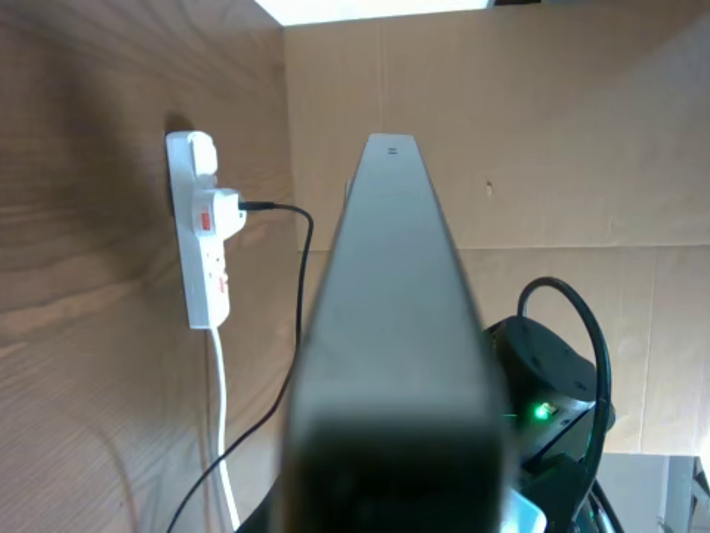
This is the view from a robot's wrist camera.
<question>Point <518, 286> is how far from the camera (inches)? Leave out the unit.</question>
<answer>34.8</answer>
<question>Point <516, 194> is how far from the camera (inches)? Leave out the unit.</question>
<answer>33.5</answer>
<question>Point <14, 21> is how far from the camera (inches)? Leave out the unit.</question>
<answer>12.2</answer>
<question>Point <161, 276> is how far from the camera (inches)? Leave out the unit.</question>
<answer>18.6</answer>
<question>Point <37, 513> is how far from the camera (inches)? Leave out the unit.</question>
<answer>12.6</answer>
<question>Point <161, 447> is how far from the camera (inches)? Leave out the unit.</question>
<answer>18.4</answer>
